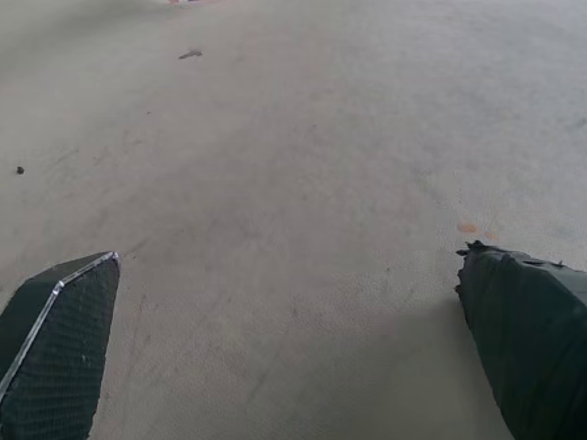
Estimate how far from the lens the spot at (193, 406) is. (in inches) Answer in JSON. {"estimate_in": 3.7}
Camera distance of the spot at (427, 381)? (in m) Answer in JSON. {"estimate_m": 0.098}
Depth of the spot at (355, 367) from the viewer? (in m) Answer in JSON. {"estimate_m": 0.101}
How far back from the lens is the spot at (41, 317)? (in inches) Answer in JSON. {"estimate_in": 2.6}
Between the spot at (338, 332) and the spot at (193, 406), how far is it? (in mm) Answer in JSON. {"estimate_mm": 32}
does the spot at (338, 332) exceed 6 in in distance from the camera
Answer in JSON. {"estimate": false}
